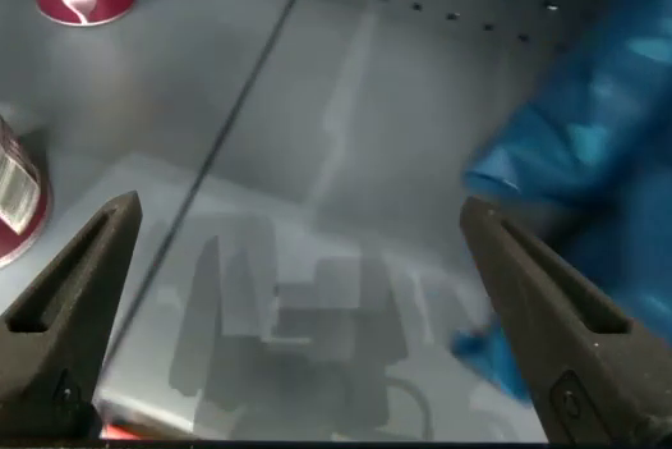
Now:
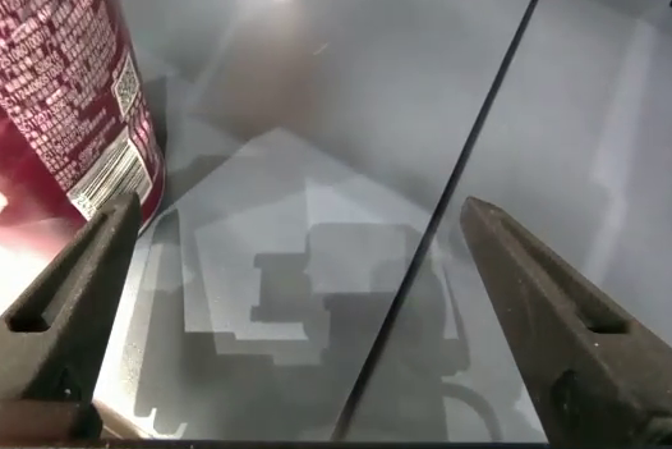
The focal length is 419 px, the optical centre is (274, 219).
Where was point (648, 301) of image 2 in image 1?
[382, 212]
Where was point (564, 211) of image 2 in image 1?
[319, 160]
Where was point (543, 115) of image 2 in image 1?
[305, 94]
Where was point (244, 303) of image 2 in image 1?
hidden
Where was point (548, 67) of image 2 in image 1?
[307, 58]
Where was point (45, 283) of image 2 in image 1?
on the gripper
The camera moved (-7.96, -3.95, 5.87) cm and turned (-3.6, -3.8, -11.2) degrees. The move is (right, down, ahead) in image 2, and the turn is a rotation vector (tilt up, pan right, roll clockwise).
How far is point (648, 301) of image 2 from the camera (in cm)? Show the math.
Same point in image 1: (382, 212)
Lens distortion: small
Without the rotation = (382, 212) rotated by (3.6, 3.8, 11.2) degrees = (414, 210)
Disparity in x = 414 - 648 = -234 px
Pixels from centre = 414 - 274 = 140 px
Depth = (focal length × move right - pixels from centre × move ahead) / disparity = (419 × (-7.96) - 140 × 5.87) / (-234) = (-3335.24 - 821.8) / (-234) = -4157.04 / (-234) = 17.8 cm
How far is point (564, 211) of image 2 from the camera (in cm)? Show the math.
Same point in image 1: (319, 160)
Lens distortion: small
Without the rotation = (319, 160) rotated by (3.6, 3.8, 11.2) degrees = (361, 145)
Disparity in x = 361 - 564 = -203 px
Pixels from centre = 361 - 274 = 87 px
Depth = (focal length × move right - pixels from centre × move ahead) / disparity = (419 × (-7.96) - 87 × 5.87) / (-203) = (-3335.24 - 510.69) / (-203) = -3845.93 / (-203) = 18.9 cm
